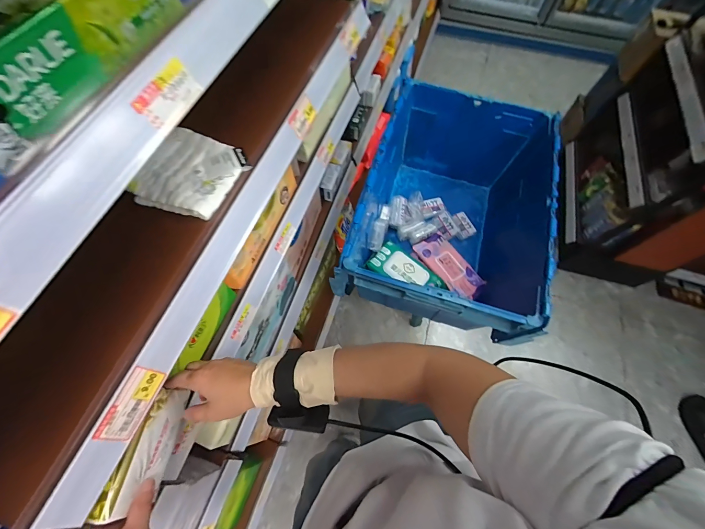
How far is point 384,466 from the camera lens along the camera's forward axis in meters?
0.360

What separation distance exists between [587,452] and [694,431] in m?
1.579

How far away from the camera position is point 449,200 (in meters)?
1.091

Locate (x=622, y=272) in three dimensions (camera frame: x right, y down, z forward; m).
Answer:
(1.174, 0.033, 1.310)

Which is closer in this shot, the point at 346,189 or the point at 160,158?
the point at 160,158

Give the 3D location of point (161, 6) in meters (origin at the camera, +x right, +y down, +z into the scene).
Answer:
(-0.159, -0.215, 0.250)

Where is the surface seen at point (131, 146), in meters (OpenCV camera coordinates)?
(-0.170, -0.091, 0.232)

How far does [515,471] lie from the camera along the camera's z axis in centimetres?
19.1

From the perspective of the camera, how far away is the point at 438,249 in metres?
0.914

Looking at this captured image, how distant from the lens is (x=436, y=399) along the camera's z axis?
0.955 feet

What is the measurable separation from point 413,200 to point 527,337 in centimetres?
48.7

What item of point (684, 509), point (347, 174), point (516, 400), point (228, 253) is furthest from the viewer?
point (347, 174)

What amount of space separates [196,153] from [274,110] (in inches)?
5.68

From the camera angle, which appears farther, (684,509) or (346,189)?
(346,189)

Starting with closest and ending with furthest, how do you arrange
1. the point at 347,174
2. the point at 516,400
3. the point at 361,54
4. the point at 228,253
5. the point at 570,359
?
the point at 516,400 < the point at 228,253 < the point at 361,54 < the point at 347,174 < the point at 570,359

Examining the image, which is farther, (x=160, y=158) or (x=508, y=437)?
(x=160, y=158)

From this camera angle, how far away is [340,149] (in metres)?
0.979

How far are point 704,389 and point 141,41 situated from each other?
181.7 cm

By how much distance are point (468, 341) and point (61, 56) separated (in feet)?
4.624

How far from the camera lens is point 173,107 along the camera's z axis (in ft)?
0.843

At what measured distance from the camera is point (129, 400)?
314 millimetres

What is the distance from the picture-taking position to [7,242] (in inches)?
7.16

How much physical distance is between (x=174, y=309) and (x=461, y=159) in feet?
3.192
